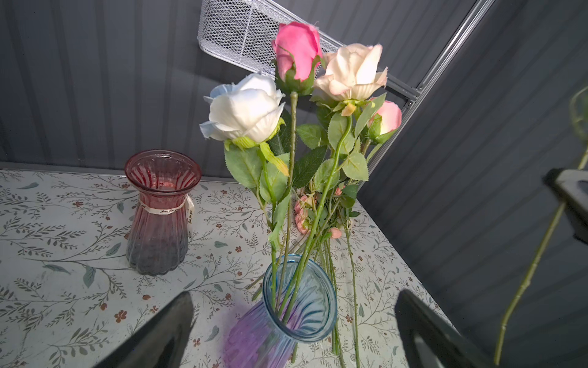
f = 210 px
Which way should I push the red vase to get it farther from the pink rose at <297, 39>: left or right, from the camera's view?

Left.

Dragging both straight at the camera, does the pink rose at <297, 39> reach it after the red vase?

No.

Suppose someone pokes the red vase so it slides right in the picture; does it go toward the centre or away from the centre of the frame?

Toward the centre.

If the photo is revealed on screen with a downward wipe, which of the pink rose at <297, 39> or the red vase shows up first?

The pink rose.

